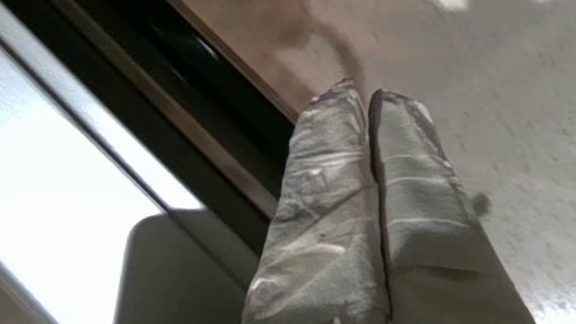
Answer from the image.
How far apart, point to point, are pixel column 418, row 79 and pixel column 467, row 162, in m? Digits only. 0.051
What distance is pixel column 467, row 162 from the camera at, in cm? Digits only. 38.0
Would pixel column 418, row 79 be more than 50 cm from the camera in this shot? no
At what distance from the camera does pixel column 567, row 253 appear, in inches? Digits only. 14.8
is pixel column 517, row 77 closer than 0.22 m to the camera no
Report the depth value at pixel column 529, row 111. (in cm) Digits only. 37.5
